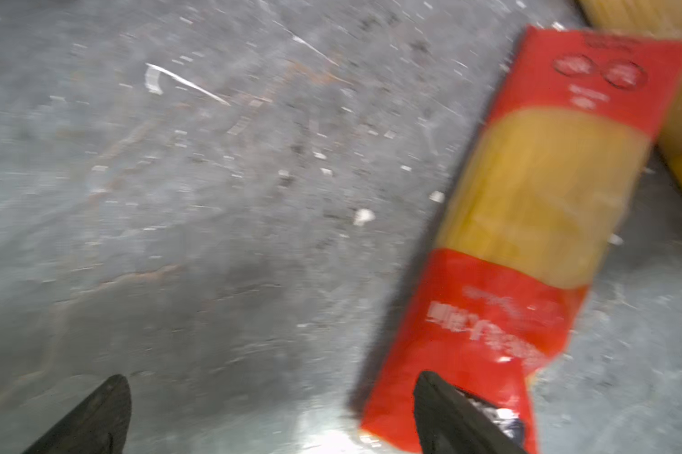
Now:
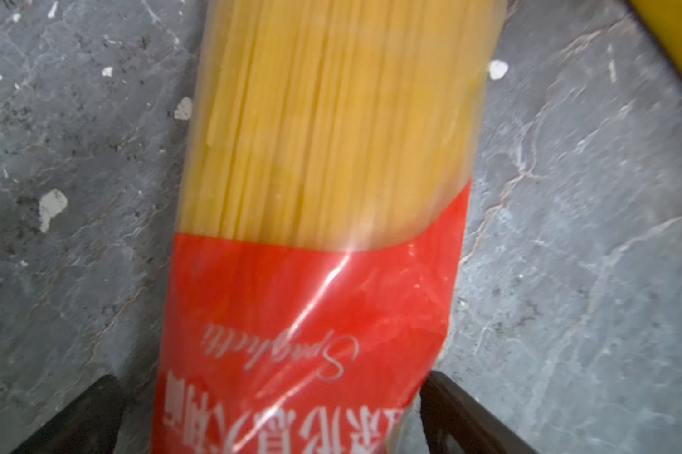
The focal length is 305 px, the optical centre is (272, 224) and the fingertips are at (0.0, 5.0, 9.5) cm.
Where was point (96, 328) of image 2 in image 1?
[367, 279]
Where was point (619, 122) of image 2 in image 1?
out of view
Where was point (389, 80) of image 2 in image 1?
[564, 224]
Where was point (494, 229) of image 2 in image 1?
[594, 322]
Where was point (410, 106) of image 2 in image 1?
[572, 236]
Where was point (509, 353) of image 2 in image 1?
[592, 398]
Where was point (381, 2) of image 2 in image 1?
[562, 191]
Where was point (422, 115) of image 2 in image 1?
[572, 244]
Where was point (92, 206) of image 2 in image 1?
[380, 223]
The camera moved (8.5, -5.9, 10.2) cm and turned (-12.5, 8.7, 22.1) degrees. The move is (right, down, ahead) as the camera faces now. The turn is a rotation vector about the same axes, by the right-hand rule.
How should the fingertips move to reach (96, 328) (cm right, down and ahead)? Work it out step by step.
Match in image 1: (367, 279)
Lens distortion: small
Corrected for the turn = (367, 279) rotated by (12.5, -8.7, -22.1) degrees = (319, 183)
Disparity in x = 319 - 96 = 223 px
Pixels from centre = 319 - 272 = 47 px
Depth = (focal length × move right - pixels from centre × move ahead) / disparity = (305 × 8.5 - 47 × 10.2) / 223 = (2592.5 - 479.4) / 223 = 2113.1 / 223 = 9.5 cm
Right of the camera ≈ -5.5 cm
Down from the camera ≈ 3.0 cm
From the fingertips = (right, down, depth) - fingertips = (-5.5, 3.0, 9.5) - (0.0, 5.0, 9.5) = (-5.5, -2.0, 0.0) cm
Between the fingers? no
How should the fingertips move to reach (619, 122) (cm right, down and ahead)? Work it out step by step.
Match in image 1: out of view, so can't triangulate
Depth ≈ 11.0 cm
Right of the camera ≈ 12.6 cm
Down from the camera ≈ -3.5 cm
From the fingertips = (right, down, depth) - fingertips = (12.6, -3.5, 11.0) - (0.0, 5.0, 9.5) = (12.6, -8.5, 1.5) cm
Between the fingers? no
